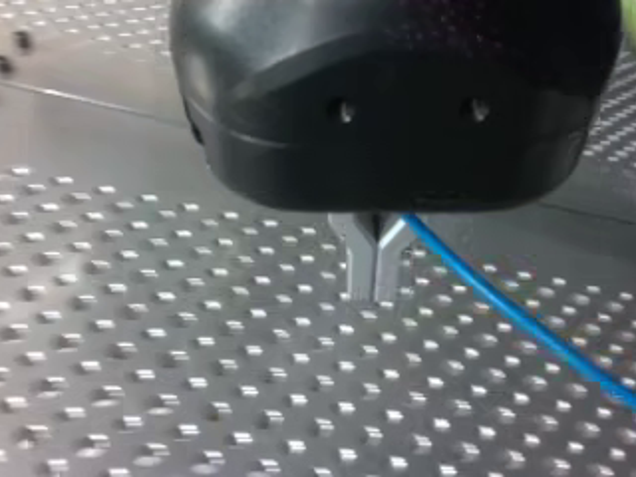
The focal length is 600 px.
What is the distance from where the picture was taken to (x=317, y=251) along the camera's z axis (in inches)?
11.97

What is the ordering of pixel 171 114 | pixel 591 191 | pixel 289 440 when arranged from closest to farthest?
pixel 289 440
pixel 171 114
pixel 591 191

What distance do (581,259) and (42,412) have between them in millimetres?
286

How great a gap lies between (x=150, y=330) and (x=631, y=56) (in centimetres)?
55.0

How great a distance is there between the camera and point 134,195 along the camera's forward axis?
0.30 meters

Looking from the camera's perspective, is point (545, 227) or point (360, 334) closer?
point (360, 334)

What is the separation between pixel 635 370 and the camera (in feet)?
0.97

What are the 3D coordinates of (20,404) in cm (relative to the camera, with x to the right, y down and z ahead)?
(-10.5, 5.9, 21.5)

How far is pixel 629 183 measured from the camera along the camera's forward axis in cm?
41.9

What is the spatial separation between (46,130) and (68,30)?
106 millimetres

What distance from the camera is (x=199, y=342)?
251 mm

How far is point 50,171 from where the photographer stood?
0.30 m

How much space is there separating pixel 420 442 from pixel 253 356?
7.6cm

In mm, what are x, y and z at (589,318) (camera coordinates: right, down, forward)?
(141, 42, 311)

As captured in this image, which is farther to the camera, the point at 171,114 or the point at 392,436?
the point at 171,114

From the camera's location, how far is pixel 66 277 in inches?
10.15

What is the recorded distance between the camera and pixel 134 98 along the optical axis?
0.36m
